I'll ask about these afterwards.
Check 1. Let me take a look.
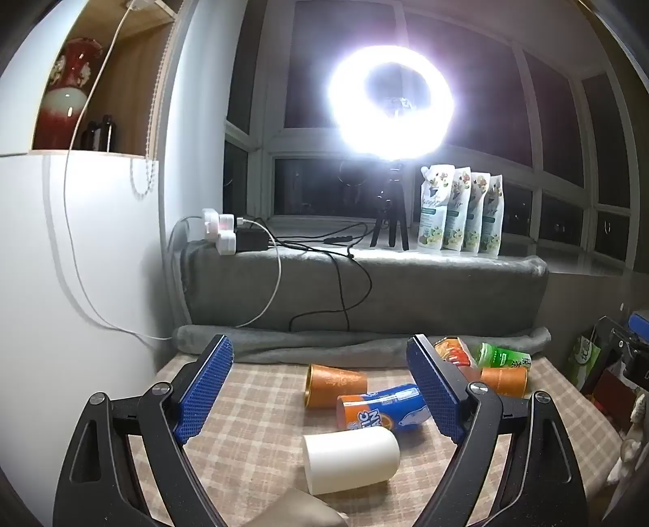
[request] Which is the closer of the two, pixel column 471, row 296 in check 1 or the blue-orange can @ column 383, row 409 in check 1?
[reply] blue-orange can @ column 383, row 409 in check 1
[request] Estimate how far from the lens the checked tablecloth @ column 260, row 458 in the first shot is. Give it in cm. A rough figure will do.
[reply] 24
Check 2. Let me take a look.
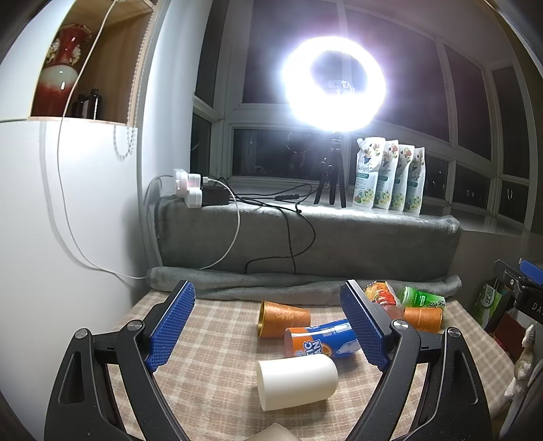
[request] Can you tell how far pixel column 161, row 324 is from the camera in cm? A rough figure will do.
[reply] 7
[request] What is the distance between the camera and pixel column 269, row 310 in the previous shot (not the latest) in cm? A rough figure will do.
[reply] 47
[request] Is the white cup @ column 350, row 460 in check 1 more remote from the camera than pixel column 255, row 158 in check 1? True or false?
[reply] False.
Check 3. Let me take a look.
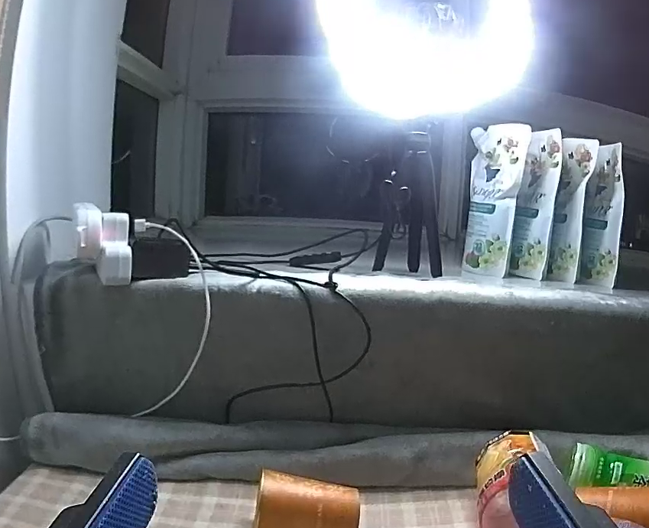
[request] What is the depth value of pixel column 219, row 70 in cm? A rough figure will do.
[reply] 115
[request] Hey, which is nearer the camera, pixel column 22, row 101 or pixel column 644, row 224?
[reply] pixel column 22, row 101
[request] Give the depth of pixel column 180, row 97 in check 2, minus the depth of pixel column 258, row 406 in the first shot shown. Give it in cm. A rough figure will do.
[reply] 23
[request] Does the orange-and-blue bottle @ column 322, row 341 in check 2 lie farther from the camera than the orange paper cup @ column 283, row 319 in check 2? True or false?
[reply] False.
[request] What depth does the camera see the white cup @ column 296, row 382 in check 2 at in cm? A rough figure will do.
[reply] 19
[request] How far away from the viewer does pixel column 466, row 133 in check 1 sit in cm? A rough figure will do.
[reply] 103
